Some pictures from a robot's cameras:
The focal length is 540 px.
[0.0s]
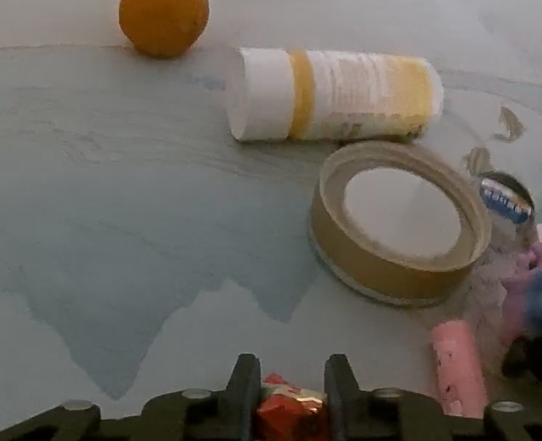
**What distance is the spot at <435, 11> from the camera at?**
Depth: 17.9 in.

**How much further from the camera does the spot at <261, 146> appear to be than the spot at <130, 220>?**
The gap is 1.9 in.

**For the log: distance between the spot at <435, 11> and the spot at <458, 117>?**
Estimated: 7.1 in.

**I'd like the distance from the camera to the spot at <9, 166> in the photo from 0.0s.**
I'd say 9.1 in.

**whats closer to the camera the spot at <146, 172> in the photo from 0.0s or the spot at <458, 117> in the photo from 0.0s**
The closer one is the spot at <146, 172> in the photo from 0.0s.

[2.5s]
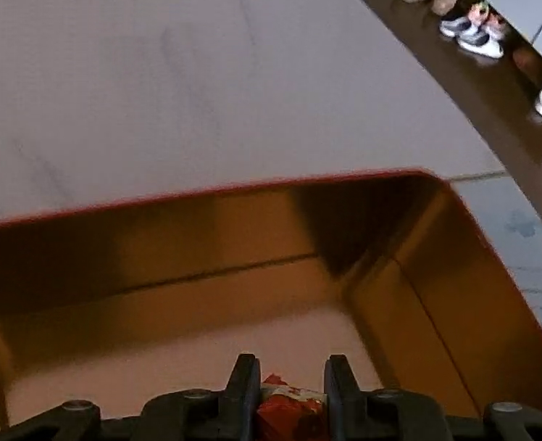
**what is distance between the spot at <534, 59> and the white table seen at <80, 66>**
82.7 in

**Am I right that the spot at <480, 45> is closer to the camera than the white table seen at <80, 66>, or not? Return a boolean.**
false

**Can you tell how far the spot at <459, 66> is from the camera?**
78.0 in, roughly.

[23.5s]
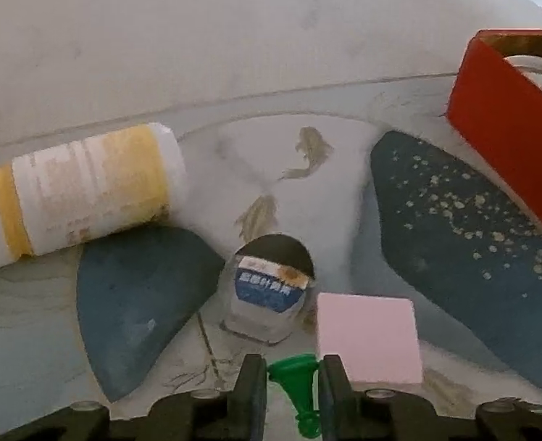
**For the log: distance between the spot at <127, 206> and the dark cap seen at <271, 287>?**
Looks like 2.8 in.

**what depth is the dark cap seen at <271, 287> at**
Around 8.6 in.

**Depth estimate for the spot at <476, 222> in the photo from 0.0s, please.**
8.9 in, roughly.

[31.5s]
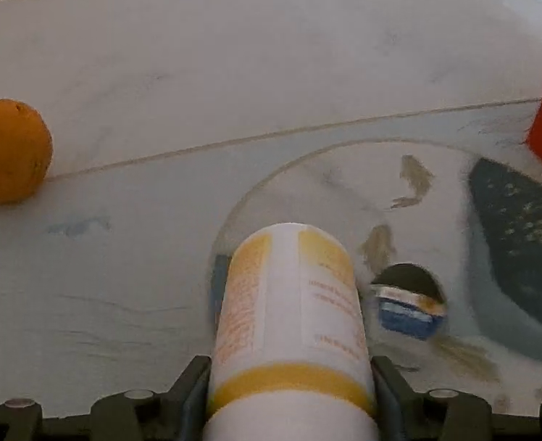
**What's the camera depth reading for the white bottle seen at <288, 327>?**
Somewhere near 5.2 in.

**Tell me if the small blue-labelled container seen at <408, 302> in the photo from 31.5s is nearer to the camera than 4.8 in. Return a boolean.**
false

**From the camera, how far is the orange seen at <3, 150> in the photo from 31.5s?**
It's about 9.8 in away.

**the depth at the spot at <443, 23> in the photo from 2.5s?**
That's 83.7 in.

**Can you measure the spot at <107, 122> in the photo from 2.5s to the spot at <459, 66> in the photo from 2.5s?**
About 77.8 in.

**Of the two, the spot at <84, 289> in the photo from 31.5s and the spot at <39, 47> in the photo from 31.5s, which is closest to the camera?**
Looks like the spot at <84, 289> in the photo from 31.5s.

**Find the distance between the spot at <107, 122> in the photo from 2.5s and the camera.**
That's 10.5 in.

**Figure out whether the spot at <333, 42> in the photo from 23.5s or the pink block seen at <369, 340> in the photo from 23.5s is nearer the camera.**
The pink block seen at <369, 340> in the photo from 23.5s sits closer.

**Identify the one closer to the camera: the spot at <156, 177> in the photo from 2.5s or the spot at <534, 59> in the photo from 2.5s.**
The spot at <156, 177> in the photo from 2.5s is closer to the camera.

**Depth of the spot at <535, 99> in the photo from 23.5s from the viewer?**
Depth: 10.8 in.

